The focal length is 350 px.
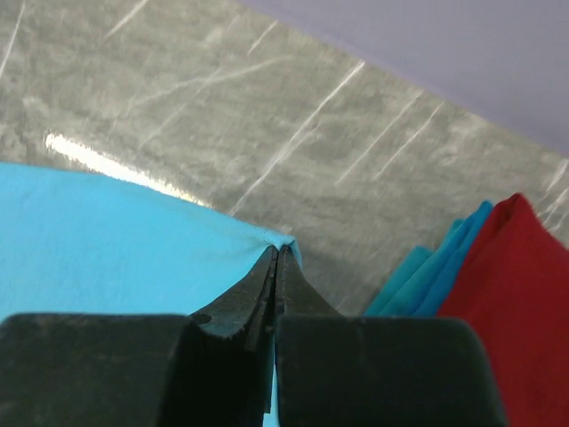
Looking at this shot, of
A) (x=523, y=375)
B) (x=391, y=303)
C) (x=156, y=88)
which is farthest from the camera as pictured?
(x=156, y=88)

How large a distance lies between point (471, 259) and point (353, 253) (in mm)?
73

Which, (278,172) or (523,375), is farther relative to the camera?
(278,172)

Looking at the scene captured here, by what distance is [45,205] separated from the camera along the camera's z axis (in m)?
0.239

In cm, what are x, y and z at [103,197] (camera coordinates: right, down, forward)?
(-13.0, -1.0, 24.0)

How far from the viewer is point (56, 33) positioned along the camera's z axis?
0.243m

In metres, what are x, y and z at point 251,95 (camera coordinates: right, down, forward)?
(-0.028, -0.081, 0.243)

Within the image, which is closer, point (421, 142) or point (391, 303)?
point (391, 303)

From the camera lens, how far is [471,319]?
0.177 m

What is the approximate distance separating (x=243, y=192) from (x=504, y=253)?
0.522 ft

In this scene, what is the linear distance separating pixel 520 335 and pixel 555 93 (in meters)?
0.179

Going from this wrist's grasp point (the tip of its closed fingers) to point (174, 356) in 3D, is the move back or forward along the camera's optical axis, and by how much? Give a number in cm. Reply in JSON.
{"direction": "back", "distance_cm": 11.7}

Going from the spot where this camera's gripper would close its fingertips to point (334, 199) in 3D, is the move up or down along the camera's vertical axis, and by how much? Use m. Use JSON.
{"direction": "up", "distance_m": 0.027}

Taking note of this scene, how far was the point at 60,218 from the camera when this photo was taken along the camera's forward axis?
0.784 feet

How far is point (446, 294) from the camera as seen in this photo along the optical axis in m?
0.193

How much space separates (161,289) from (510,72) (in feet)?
0.951

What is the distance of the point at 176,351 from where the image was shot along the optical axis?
0.105ft

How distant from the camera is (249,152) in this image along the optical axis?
0.788 feet

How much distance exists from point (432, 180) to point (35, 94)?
282mm

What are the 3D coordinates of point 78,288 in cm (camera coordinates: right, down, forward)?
(-14.5, 5.2, 23.6)

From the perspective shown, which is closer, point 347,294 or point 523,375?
point 523,375

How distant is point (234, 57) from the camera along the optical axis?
0.245 meters

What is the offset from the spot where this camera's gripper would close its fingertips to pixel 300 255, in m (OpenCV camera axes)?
(0.012, 0.011, 0.087)

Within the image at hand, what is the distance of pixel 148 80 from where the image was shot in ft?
0.794

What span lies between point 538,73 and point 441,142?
8.9 cm

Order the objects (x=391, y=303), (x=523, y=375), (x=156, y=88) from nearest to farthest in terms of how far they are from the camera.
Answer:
(x=523, y=375)
(x=391, y=303)
(x=156, y=88)

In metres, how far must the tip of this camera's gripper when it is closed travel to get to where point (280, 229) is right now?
0.087
